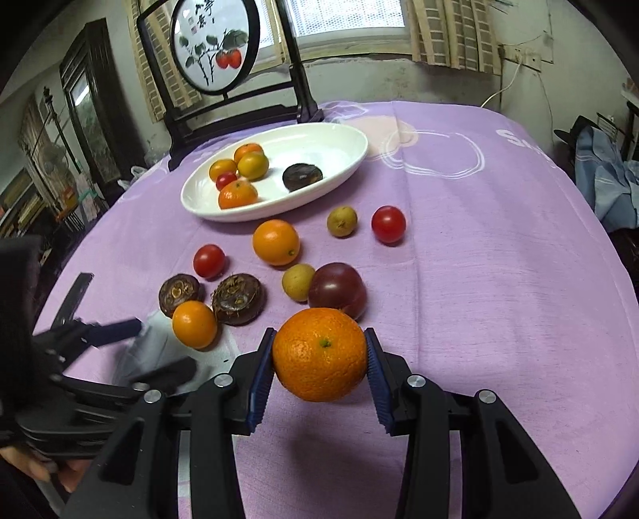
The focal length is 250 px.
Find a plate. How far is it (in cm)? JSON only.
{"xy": [336, 148], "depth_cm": 31.7}
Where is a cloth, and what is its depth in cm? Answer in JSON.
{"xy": [504, 289], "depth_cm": 14.6}
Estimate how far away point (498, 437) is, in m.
0.047
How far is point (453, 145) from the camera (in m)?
0.279
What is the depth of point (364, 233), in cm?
21.5
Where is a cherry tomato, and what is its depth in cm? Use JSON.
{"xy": [389, 222], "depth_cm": 18.8}
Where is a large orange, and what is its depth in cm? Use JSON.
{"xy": [320, 345], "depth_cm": 9.6}
